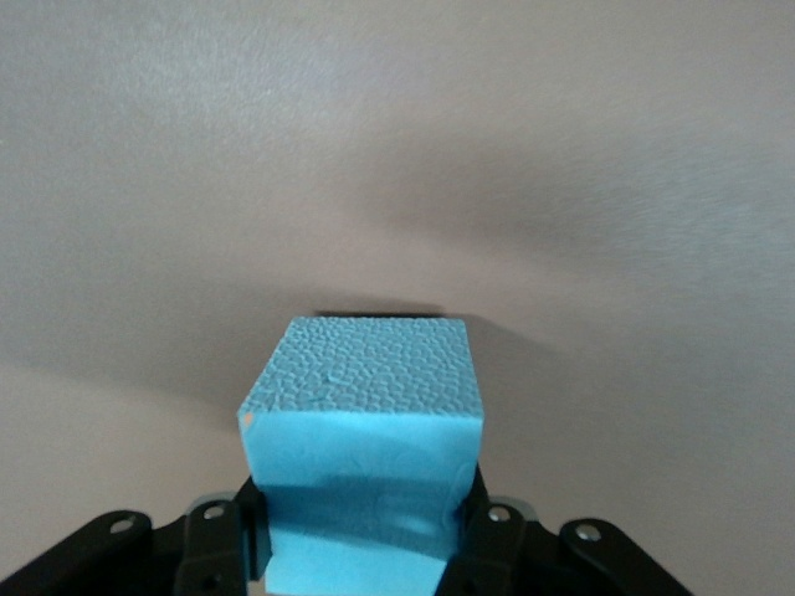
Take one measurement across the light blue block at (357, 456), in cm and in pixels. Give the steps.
Actual size ≈ 5.6 cm
Endpoints: (247, 456), (476, 456)
Size in pixels = 476 - 247 = 229 px
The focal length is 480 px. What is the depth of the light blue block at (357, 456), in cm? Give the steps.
Depth = focal length * actual size / size in pixels = 480 * 5.6 / 229 = 11.7 cm
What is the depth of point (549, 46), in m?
0.149
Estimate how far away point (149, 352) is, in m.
0.191
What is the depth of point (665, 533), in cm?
20.7
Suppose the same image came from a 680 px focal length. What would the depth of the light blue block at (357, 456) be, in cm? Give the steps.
Depth = focal length * actual size / size in pixels = 680 * 5.6 / 229 = 16.6 cm
